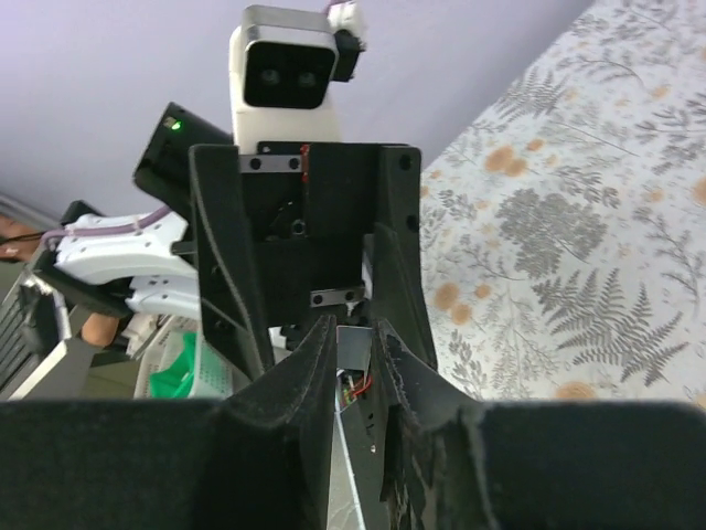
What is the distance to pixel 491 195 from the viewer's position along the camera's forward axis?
0.602 m

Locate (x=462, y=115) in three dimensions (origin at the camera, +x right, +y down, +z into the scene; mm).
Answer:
(187, -273, 760)

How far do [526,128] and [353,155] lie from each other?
48.0 cm

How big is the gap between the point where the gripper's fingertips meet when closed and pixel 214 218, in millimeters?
83

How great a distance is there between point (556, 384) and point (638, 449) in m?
0.435

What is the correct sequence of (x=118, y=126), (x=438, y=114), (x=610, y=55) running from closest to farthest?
(x=610, y=55) < (x=118, y=126) < (x=438, y=114)

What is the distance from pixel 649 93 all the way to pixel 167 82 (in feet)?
2.081

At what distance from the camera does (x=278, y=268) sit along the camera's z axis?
231 millimetres

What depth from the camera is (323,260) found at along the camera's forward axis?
241mm

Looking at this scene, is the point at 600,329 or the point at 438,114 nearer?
the point at 600,329

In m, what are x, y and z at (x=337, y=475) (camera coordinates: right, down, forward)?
(-0.026, 0.269, 0.563)

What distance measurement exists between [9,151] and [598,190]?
81.6 centimetres

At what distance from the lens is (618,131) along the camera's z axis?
1.638ft

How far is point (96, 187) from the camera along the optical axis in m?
0.704

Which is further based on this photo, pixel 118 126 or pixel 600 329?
pixel 118 126

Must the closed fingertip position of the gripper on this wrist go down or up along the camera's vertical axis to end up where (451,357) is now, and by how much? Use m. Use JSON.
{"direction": "down", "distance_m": 0.087}

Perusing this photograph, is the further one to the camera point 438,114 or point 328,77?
point 438,114

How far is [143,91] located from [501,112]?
21.29 inches

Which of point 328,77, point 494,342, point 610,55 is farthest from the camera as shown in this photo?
point 610,55

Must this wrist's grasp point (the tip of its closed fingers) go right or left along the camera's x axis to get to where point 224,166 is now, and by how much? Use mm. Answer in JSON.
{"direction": "left", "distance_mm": 59}

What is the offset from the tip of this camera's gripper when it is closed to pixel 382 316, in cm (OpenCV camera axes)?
(1.4, 0.6, 7.7)

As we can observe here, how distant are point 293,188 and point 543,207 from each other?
1.319 ft

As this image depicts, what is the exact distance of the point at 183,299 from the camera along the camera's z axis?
0.487 meters

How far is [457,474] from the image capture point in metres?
0.034

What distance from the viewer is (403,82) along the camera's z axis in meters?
0.707

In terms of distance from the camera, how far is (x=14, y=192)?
0.684 m

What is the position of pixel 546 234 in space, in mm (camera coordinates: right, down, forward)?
(223, -42, 507)
